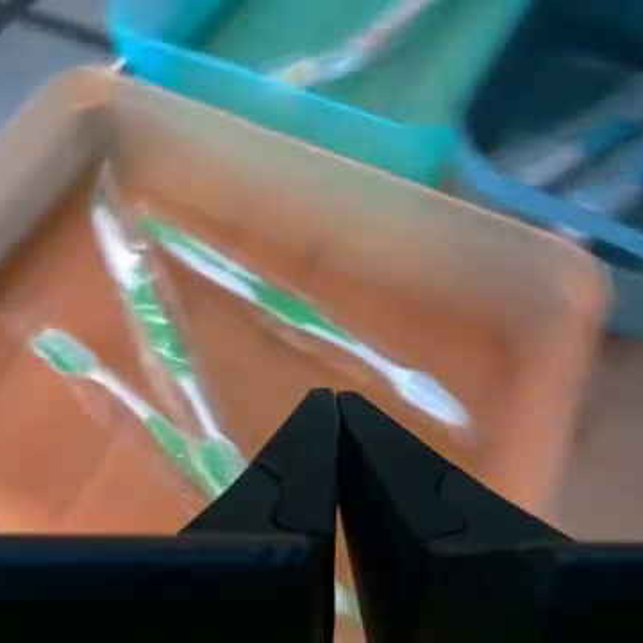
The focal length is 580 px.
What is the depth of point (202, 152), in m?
0.284
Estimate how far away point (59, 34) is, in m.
1.733
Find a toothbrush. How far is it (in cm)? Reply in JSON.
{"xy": [417, 386], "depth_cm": 24.2}
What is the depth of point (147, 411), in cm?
25.1
